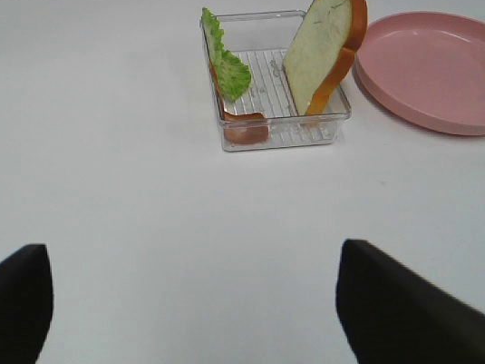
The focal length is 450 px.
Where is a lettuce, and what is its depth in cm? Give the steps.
Pixel: (234, 75)
Endpoints: (212, 14), (239, 95)
Size in pixels = sqrt((239 - 212)^2 + (95 - 14)^2) = 85 px
True size ≈ 9.8 cm
Distance from the camera = focal length * true size / size in pixels = 450 * 9.8 / 85 = 51.9 cm
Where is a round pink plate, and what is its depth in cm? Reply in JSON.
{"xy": [419, 63], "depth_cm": 56.1}
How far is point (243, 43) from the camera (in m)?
0.585
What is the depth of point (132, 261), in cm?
39.1
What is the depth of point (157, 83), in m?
0.550
